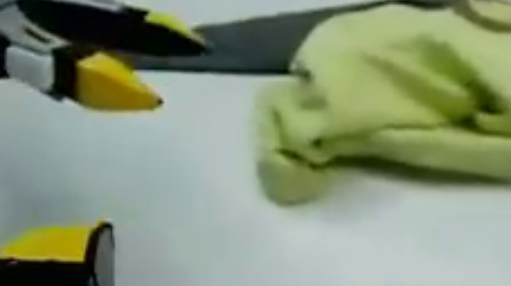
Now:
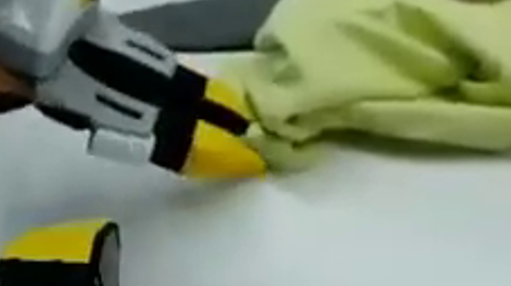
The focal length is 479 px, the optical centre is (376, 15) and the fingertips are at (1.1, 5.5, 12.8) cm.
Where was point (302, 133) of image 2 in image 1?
[324, 157]
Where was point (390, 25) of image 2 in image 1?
[413, 58]
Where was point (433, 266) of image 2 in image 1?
[434, 284]
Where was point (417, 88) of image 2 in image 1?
[435, 119]
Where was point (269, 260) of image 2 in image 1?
[285, 276]
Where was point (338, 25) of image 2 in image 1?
[365, 56]
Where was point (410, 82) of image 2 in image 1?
[429, 112]
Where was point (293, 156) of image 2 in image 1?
[314, 178]
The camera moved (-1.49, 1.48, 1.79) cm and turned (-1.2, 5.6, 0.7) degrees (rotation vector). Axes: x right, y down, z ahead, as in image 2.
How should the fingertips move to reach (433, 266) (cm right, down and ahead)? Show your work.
Match in image 1: (434, 284)
Lens distortion: large, but it mostly cancels out here
Corrected for the turn = (434, 284) rotated by (1.2, -5.6, -0.7) degrees = (390, 269)
Shift in x = 390 - 433 = -43 px
Pixels from centre = 390 - 376 = 14 px
Depth = (focal length × move right - pixels from centre × move ahead) / shift = (479 × (-1.49) - 14 × 1.79) / (-43) = (-713.71 - 25.06) / (-43) = -738.77 / (-43) = 17.2 cm
Right of the camera ≈ 2.3 cm
Down from the camera ≈ 10.0 cm
From the fingertips = (right, down, depth) - fingertips = (2.3, 10.0, 17.2) - (1.1, 5.5, 12.8) = (1.2, 4.5, 4.4) cm
Between the fingers? no
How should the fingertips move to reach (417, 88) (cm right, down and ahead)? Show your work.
Match in image 1: (435, 119)
Lens distortion: small
Corrected for the turn = (435, 119) rotated by (1.2, -5.6, -0.7) degrees = (389, 107)
Shift in x = 389 - 417 = -28 px
Pixels from centre = 389 - 376 = 13 px
Depth = (focal length × move right - pixels from centre × move ahead) / shift = (479 × (-1.49) - 13 × 1.79) / (-28) = (-713.71 - 23.27) / (-28) = -736.98 / (-28) = 26.3 cm
Right of the camera = (x - centre x) × depth / focal length = (417 - 376) × 26.3 / 479 = 2.3 cm
Down from the camera = (y - centre y) × depth / focal length = (88 - 15) × 26.3 / 479 = 4.0 cm
From the fingertips = (right, down, depth) - fingertips = (2.3, 4.0, 26.3) - (1.1, 5.5, 12.8) = (1.2, -1.5, 13.5) cm
Between the fingers? no
